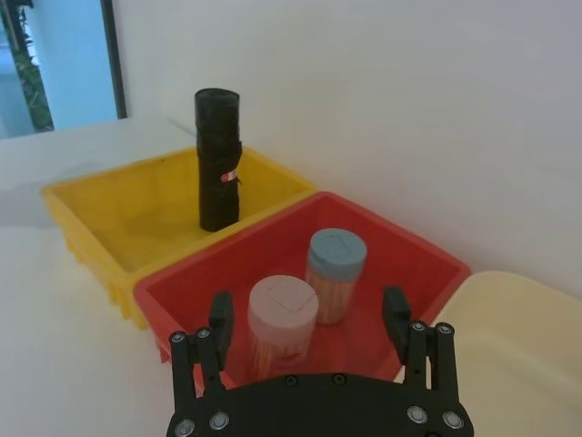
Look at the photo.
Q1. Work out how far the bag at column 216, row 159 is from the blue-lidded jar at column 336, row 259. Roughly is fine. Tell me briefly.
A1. About 7 in.

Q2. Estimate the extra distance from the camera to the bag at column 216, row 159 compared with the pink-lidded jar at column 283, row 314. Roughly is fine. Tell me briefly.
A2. Looks like 5 in.

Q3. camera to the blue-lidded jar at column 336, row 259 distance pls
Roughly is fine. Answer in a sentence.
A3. The blue-lidded jar at column 336, row 259 sits about 12 in away.

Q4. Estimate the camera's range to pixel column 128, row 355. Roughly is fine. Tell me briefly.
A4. Somewhere near 12 in.

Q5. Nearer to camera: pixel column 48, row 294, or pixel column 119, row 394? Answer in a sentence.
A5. That's pixel column 119, row 394.

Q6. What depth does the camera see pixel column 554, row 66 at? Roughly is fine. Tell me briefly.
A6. 11 in or so.

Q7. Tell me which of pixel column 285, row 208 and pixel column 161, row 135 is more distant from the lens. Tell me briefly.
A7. pixel column 161, row 135

